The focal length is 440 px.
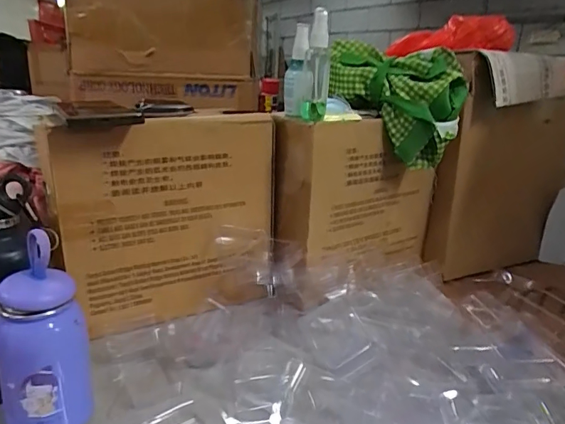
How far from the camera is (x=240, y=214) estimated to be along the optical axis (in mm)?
619

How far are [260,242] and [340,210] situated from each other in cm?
12.6

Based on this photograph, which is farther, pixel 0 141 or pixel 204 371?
pixel 0 141

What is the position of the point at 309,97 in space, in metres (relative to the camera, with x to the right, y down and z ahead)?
(0.038, -0.160, 0.620)

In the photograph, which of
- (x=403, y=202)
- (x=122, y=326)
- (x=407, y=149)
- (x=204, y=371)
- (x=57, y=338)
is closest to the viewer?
(x=57, y=338)

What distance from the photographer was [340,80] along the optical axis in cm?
68.8

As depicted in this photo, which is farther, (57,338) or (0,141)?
(0,141)

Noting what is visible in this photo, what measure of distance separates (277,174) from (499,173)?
0.429 meters

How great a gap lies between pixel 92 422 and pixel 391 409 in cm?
29.8

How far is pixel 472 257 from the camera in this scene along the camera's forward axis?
2.634 ft

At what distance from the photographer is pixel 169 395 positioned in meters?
0.466

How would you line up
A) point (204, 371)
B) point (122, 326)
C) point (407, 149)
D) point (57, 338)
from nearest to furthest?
point (57, 338)
point (204, 371)
point (122, 326)
point (407, 149)

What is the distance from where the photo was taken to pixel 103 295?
22.22 inches

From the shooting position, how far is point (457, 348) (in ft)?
1.666

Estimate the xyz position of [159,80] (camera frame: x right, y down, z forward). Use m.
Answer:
(-0.219, -0.235, 0.790)

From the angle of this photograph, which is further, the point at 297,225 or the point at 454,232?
the point at 454,232

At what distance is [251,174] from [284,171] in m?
0.046

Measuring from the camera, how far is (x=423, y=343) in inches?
20.16

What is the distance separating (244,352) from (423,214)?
40.1 cm

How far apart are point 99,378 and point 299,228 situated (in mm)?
309

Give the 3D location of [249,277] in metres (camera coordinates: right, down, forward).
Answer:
(-0.047, 0.092, 0.630)

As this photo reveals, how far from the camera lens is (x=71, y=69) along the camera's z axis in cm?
78.8

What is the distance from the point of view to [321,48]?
1.893 ft
